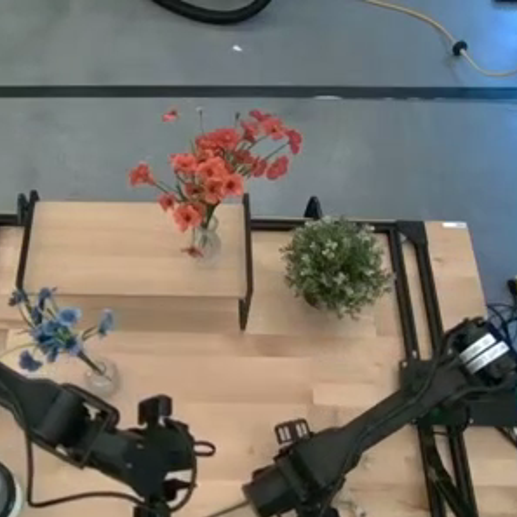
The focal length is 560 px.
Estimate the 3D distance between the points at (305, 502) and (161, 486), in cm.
20.0
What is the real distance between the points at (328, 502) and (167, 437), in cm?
33.7
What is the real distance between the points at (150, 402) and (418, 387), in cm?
35.1
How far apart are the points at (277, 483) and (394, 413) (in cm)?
19.4
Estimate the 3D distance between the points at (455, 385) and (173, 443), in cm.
34.4
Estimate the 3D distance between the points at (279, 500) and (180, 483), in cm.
14.2
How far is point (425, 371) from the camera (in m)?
0.661
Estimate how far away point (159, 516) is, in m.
0.696
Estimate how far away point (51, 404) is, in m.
0.635
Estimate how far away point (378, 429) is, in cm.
68.9
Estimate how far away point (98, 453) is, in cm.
64.0
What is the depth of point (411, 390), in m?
0.669
